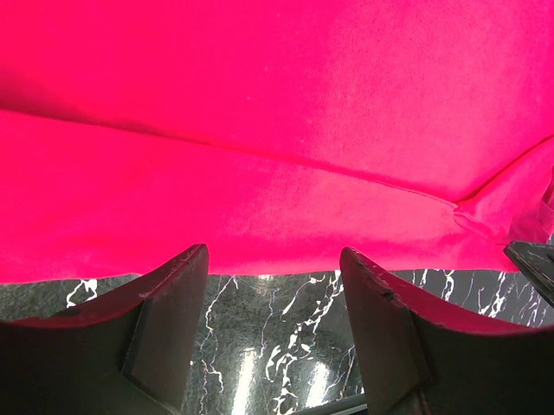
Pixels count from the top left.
[request] Which is closer to where the photo was taken from, point (284, 315) or point (370, 363)? Tell me briefly.
[reply] Point (370, 363), I think.
[request] Pick the nearer of point (91, 136) and point (92, 326). Tell me briefly.
[reply] Should be point (92, 326).
[request] am i right that point (450, 245) is further from camera than point (331, 162)
True or false?
[reply] True.
[request] Is point (338, 91) out past 40 centimetres from the camera? True or false?
[reply] False.
